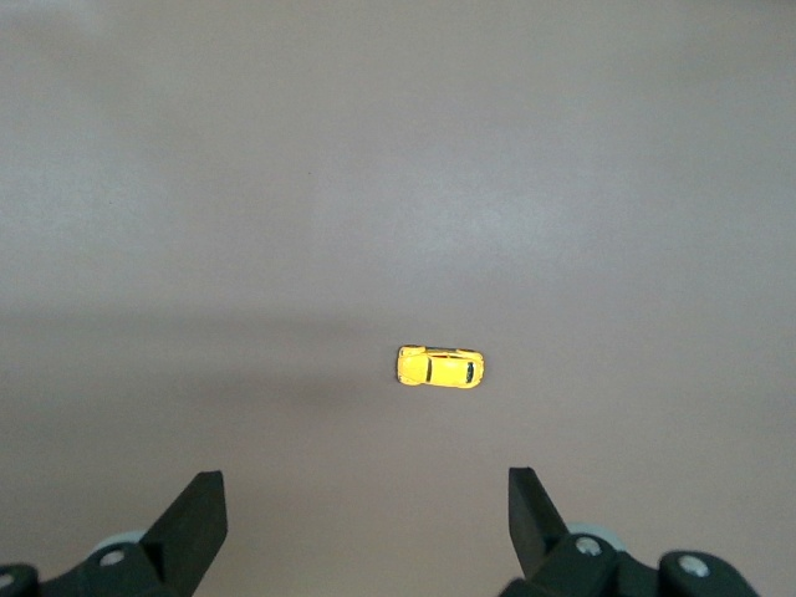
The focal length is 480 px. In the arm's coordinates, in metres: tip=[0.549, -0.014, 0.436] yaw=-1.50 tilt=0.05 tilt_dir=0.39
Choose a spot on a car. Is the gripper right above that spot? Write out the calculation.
Car: pixel (440, 367)
Where the gripper would land: (394, 322)
Offset right in the picture: about 0.056 m
Offset up in the picture: about -0.051 m
Picture right, in the arm's axes = (cos(yaw), sin(yaw)) = (cos(-1.50), sin(-1.50)) = (0.071, -0.997)
Picture up, in the arm's axes = (-sin(yaw), cos(yaw)) = (0.997, 0.071)
Move = offset right * picture right + offset up * picture up = 0.056 * (0.071, -0.997) + (-0.051) * (0.997, 0.071) = (-0.047, -0.059) m
Target = tip + move = (0.549, -0.014) + (-0.047, -0.059) = (0.502, -0.073) m
Length of the move = sqrt((-0.047)^2 + (-0.059)^2) = 0.075 m
Lined up (within 0.02 m)? 0.075 >= 0.02, so no
